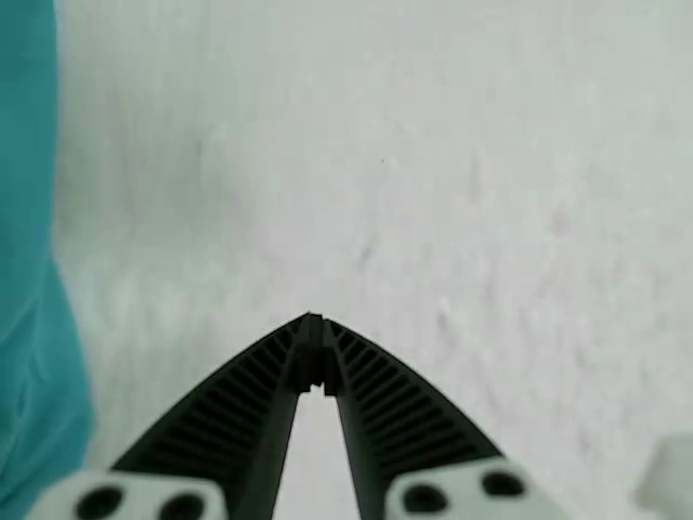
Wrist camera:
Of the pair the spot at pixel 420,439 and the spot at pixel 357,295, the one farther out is the spot at pixel 357,295.
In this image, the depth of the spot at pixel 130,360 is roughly 18 centimeters.
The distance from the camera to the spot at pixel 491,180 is 17 centimeters.
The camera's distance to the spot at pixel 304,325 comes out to 13 centimeters.
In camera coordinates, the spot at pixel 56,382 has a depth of 16 centimeters.
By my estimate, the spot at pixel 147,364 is 18 centimeters from the camera.
